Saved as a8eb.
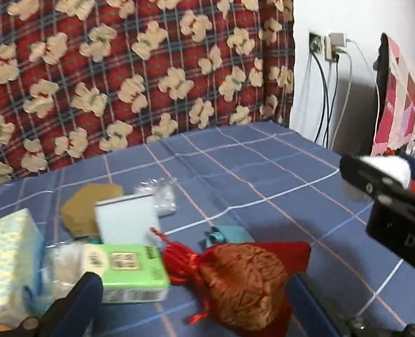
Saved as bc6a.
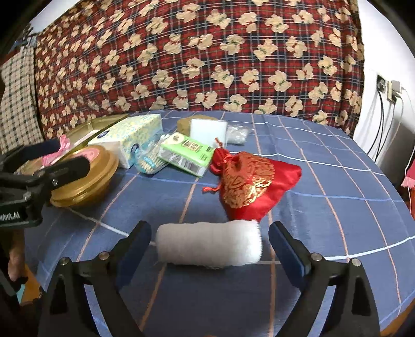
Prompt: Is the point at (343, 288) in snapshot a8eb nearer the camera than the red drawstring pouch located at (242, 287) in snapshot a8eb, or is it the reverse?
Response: The red drawstring pouch located at (242, 287) in snapshot a8eb

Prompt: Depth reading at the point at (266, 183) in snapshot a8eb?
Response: ~336mm

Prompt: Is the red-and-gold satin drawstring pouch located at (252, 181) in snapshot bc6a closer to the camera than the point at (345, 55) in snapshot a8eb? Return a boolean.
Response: True

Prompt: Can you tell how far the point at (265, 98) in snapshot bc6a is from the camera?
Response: ~453mm

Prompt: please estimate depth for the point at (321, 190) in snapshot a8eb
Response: ~322mm

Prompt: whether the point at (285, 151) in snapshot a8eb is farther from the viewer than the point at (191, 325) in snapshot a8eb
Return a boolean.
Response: True

